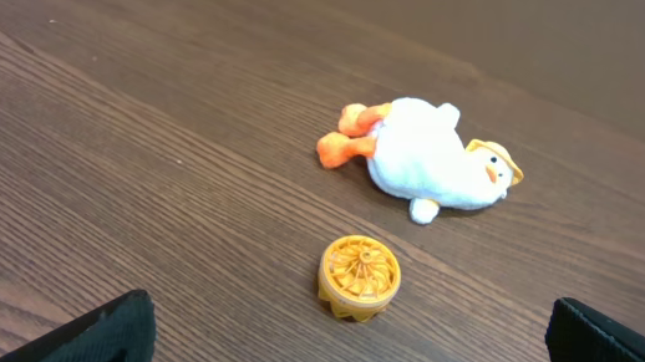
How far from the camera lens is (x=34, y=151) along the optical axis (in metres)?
0.303

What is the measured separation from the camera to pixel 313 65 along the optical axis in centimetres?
47.4

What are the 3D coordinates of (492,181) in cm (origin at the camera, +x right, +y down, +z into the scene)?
(14.1, 0.0, 32.6)

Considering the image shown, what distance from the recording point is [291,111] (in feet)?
1.312

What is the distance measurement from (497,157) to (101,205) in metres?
0.301

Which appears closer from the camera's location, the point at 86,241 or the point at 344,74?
the point at 86,241

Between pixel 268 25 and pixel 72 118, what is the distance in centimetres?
27.6

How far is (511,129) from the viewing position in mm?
462

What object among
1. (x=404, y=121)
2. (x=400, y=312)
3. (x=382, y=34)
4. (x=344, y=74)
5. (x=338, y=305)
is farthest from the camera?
(x=382, y=34)

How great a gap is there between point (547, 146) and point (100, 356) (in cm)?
48.7

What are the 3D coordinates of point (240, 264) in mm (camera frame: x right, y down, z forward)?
(-52, 54, 268)

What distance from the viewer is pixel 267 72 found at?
44.1cm

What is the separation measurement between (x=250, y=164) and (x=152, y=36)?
220 millimetres

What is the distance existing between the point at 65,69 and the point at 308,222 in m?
0.267

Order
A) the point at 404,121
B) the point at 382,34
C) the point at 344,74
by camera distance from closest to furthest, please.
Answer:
the point at 404,121, the point at 344,74, the point at 382,34

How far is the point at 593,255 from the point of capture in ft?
1.104

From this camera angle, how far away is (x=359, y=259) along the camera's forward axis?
0.255 metres

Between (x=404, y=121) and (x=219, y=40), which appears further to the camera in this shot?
(x=219, y=40)

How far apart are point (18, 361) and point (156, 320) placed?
180 millimetres

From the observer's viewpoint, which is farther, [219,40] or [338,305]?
[219,40]

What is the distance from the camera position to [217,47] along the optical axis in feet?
1.499

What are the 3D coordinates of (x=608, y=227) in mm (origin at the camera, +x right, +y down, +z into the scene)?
(275, 45, 368)

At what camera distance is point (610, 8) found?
0.454m
